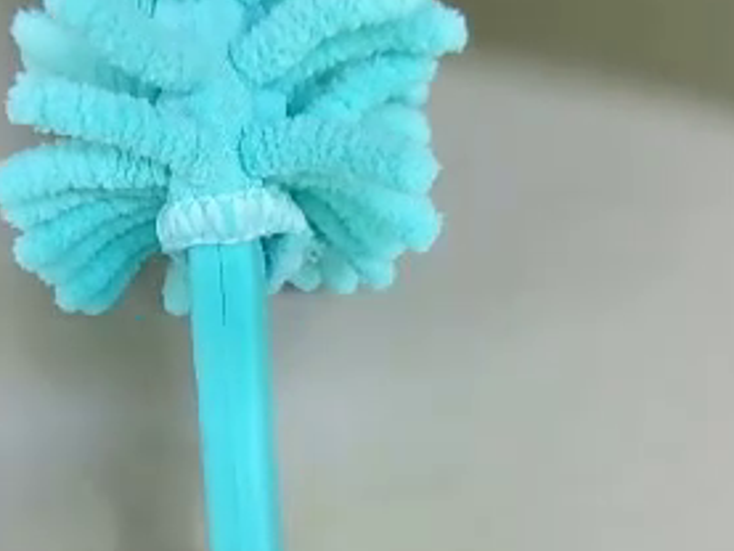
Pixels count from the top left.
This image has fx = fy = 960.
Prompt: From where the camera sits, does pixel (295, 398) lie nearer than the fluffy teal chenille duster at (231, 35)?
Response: no

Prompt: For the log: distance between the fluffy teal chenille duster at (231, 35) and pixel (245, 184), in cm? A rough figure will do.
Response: About 2cm.

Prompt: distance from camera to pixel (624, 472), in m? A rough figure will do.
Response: It's 0.23m away.

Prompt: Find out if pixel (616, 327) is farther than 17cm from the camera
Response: yes

